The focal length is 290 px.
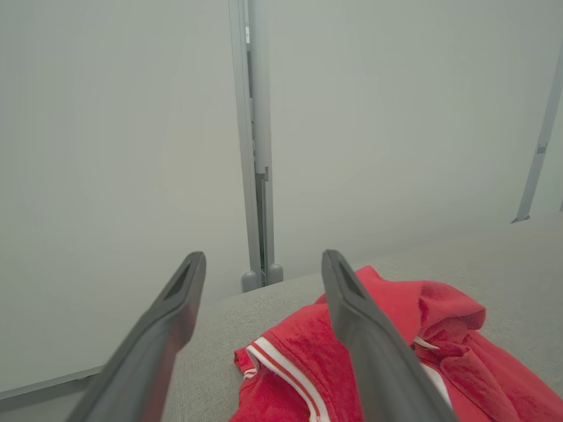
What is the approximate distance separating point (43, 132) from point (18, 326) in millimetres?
415

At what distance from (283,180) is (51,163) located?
0.47 meters

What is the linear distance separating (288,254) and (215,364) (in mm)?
477

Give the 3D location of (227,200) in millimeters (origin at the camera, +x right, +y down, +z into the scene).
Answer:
(-125, -24, 656)

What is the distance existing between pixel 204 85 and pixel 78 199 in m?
0.33

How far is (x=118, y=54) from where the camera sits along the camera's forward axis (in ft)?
1.65

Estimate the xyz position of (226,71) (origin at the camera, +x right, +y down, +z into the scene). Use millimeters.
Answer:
(-109, -275, 582)

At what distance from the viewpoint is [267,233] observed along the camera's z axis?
2.367ft

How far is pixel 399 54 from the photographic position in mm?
703

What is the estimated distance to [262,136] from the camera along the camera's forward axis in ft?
2.13

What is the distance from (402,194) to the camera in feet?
2.76

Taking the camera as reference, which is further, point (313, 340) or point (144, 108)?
point (144, 108)

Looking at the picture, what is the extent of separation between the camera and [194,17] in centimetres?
53.3

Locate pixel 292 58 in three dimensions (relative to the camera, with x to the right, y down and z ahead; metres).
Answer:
(0.022, -0.316, 0.626)

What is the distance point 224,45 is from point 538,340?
64.2cm

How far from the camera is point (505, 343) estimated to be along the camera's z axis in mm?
284

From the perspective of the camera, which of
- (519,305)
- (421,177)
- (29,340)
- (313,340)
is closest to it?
(313,340)

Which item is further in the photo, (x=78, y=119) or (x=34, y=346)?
(x=34, y=346)

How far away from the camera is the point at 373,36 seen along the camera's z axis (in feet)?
2.19

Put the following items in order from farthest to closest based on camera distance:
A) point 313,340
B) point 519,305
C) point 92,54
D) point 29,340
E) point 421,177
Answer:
point 421,177
point 29,340
point 92,54
point 519,305
point 313,340

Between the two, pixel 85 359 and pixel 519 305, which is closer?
pixel 519 305

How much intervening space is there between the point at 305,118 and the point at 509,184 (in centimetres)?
80.1

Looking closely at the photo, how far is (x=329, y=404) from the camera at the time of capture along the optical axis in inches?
6.71
